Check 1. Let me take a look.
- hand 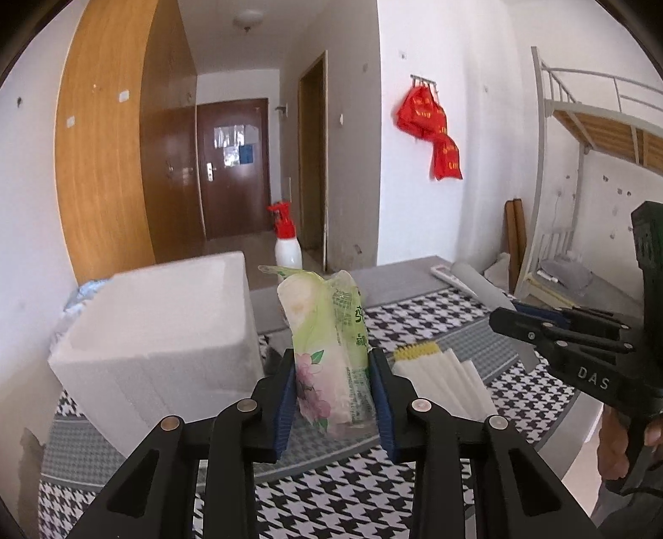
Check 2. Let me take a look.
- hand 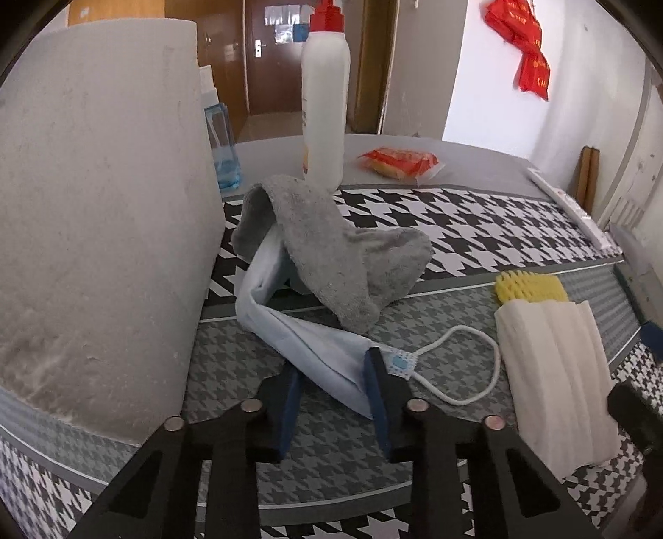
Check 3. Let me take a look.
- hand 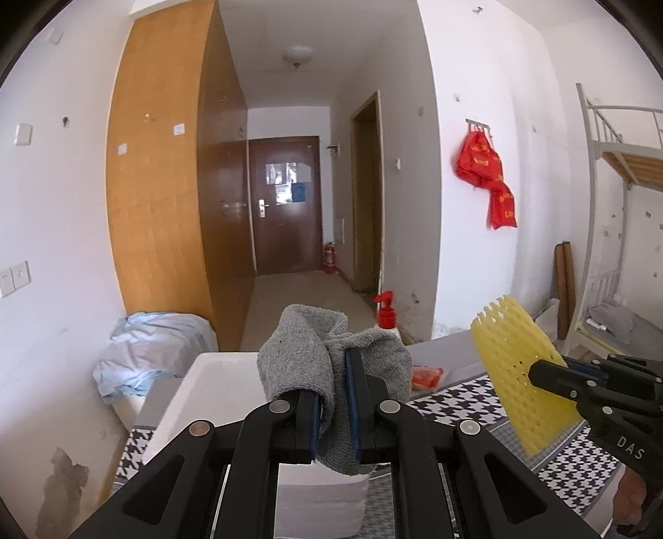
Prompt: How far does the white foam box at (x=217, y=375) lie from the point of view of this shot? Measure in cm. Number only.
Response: 26.5

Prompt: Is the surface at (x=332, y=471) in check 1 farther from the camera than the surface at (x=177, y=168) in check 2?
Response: Yes

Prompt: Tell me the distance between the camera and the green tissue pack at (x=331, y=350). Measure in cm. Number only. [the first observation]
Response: 9.8

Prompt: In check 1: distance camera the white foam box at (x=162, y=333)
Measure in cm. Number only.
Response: 14.7

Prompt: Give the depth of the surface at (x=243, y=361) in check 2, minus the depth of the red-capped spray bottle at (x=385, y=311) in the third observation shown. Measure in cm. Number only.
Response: -23.9

